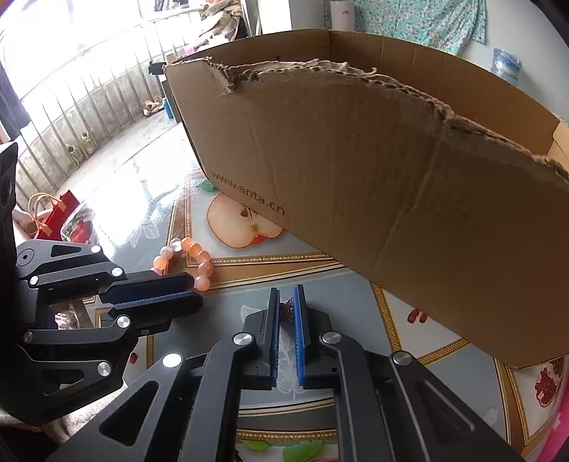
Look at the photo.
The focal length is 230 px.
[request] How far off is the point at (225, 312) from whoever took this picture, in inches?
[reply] It's roughly 5.2 in from the lens.
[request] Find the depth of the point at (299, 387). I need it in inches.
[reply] 4.0 in, roughly.
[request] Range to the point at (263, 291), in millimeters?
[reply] The point at (263, 291) sits about 141 mm away.
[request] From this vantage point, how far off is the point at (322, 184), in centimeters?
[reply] It's about 10.4 cm away.
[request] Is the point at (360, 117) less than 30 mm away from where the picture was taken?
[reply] no
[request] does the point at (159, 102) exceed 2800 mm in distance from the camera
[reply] no
